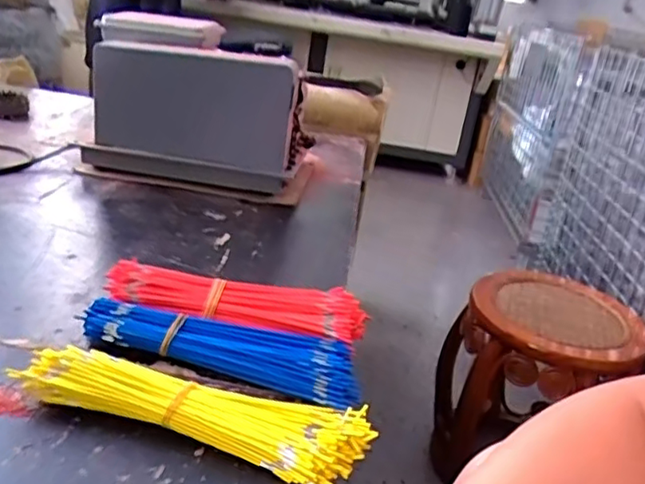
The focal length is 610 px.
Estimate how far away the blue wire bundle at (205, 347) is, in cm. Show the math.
Edge pixels: (81, 316), (357, 381)
Physical span ~ 25.5 cm
Apparent span = sqrt((357 - 81)**2 + (381 - 316)**2) = 284 px
Depth = focal length * physical span / apparent span = 610 * 25.5 / 284 = 54.8 cm
